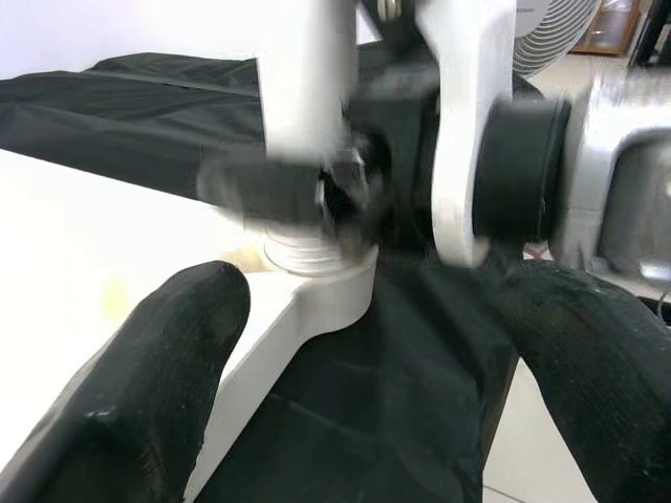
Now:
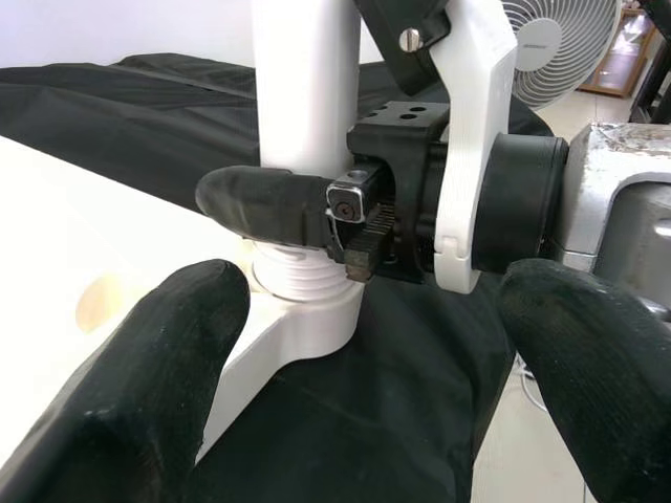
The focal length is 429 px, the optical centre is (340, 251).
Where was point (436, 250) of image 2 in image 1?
moved
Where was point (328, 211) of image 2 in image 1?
moved
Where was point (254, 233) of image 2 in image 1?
moved
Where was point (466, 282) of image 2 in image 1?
moved
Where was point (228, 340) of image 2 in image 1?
on the gripper
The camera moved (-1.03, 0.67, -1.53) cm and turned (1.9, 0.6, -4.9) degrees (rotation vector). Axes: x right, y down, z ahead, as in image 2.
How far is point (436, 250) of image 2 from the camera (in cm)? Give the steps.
Match in image 1: it moved, so can't triangulate
Depth by eye ≈ 13.1 cm
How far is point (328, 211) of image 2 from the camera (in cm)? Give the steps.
Match in image 1: it moved, so can't triangulate
Depth by eye ≈ 13.7 cm
